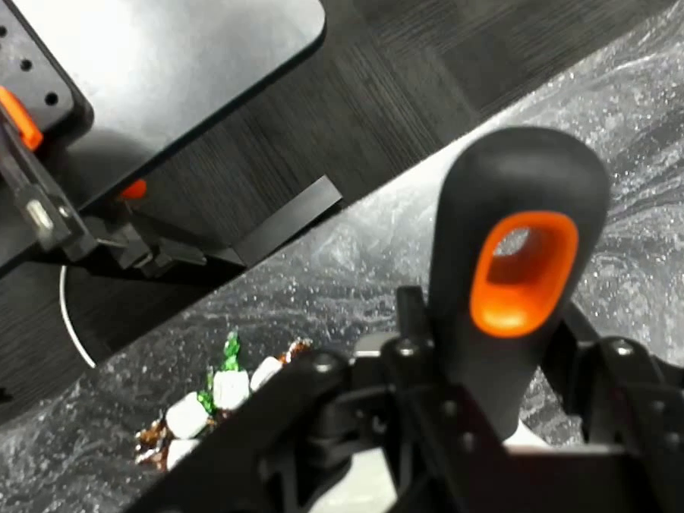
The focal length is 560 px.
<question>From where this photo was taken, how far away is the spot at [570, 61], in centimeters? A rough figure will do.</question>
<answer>143 cm</answer>
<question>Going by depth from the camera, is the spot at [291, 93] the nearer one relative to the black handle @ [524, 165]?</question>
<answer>No</answer>
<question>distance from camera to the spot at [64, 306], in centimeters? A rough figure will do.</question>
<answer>142 cm</answer>
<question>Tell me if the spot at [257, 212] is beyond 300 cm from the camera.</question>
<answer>No</answer>
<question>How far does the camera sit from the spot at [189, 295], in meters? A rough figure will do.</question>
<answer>1.41 m</answer>
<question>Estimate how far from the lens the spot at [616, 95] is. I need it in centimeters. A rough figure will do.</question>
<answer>36 cm</answer>
